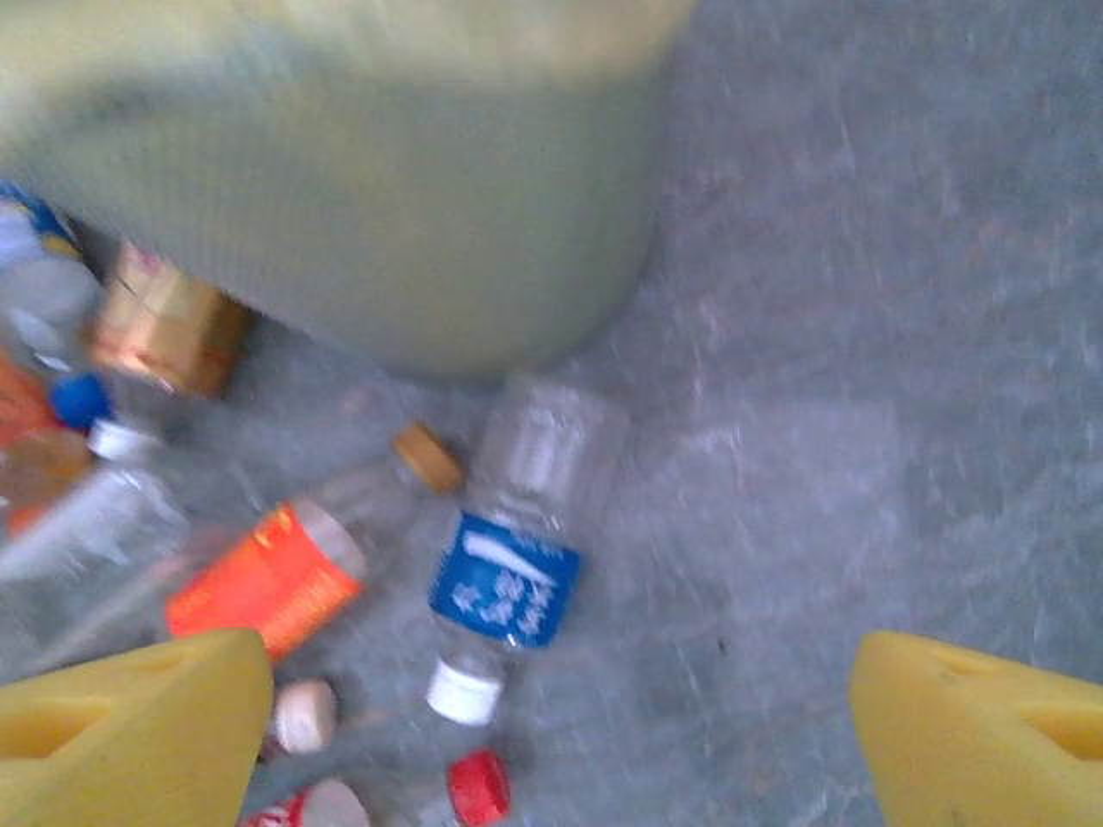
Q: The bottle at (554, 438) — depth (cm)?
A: 31.4 cm
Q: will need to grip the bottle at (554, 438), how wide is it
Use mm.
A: 58 mm
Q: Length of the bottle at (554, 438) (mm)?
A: 159 mm
